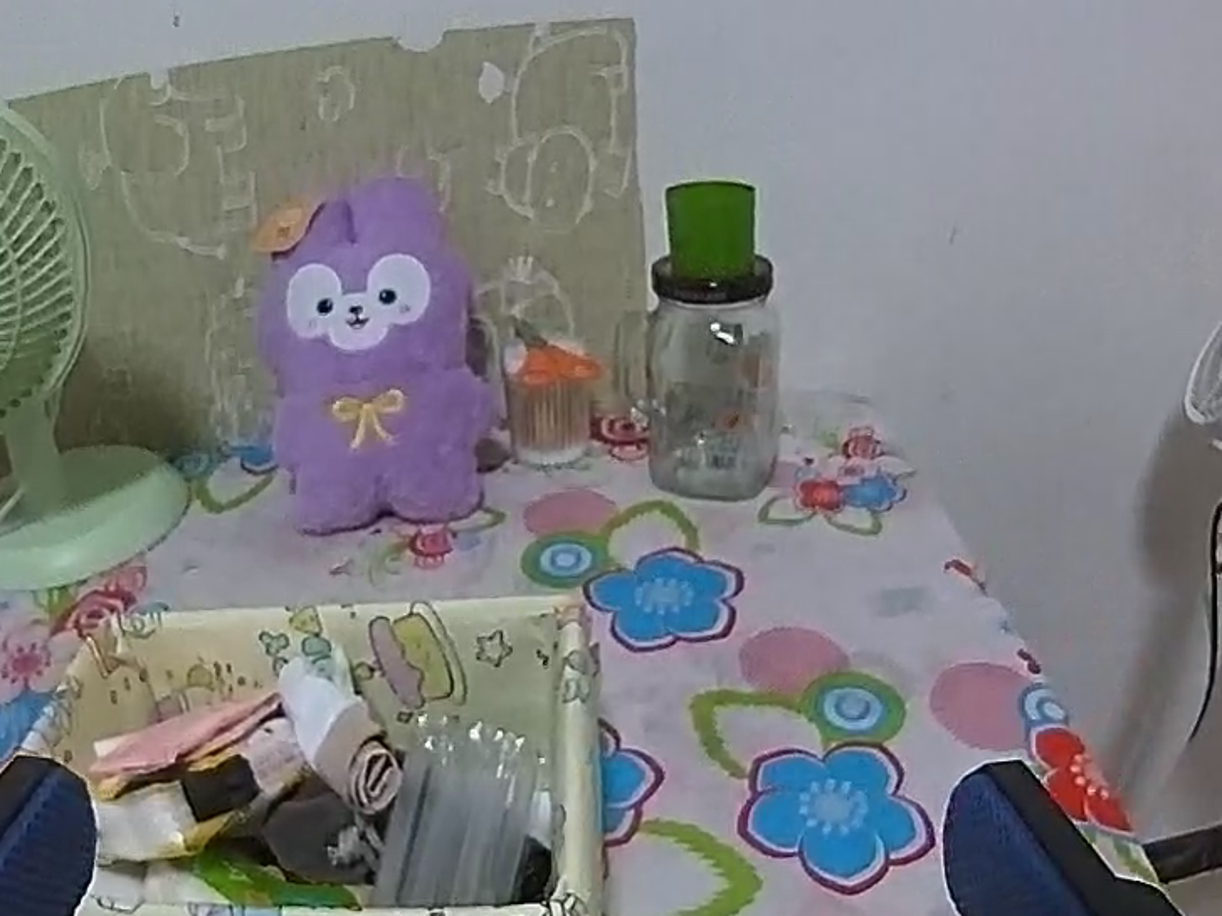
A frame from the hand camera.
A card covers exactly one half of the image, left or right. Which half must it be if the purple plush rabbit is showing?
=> right
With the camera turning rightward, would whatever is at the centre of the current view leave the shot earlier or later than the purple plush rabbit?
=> later
